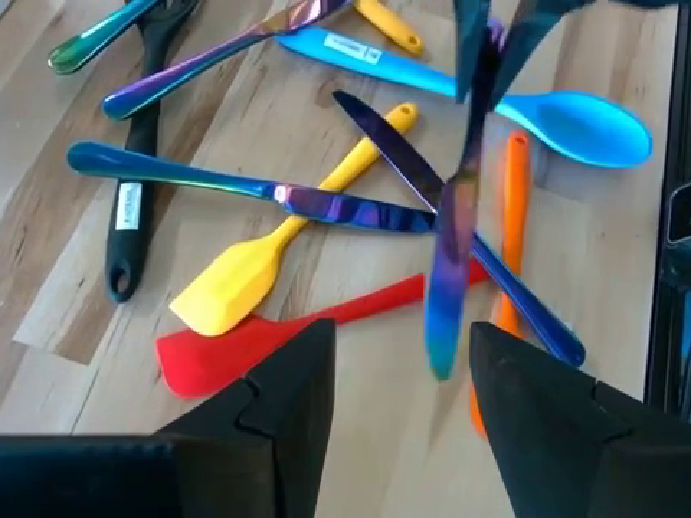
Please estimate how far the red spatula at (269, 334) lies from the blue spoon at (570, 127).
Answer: Measured in 3D, the distance from the red spatula at (269, 334) to the blue spoon at (570, 127) is 24.8 cm.
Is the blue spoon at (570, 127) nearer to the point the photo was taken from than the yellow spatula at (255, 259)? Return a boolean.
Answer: false
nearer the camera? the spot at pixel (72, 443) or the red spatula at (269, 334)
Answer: Looking at the spot at pixel (72, 443) and the red spatula at (269, 334), the camera sits closer to the spot at pixel (72, 443).
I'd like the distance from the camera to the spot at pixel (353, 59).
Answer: Measured from the camera, the spot at pixel (353, 59) is 32.5 cm away.
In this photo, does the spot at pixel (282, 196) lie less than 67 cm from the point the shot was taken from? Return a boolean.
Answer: true
